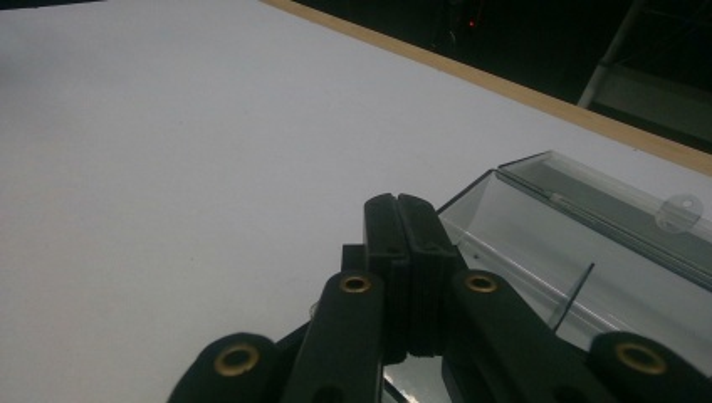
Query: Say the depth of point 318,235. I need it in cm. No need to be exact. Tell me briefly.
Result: 20 cm from the camera.
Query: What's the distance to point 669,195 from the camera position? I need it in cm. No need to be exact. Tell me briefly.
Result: 26 cm or so.
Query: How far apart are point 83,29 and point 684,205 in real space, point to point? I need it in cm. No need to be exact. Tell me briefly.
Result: Roughly 58 cm in a straight line.
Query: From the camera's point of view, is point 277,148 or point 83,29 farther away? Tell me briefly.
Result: It's point 83,29.
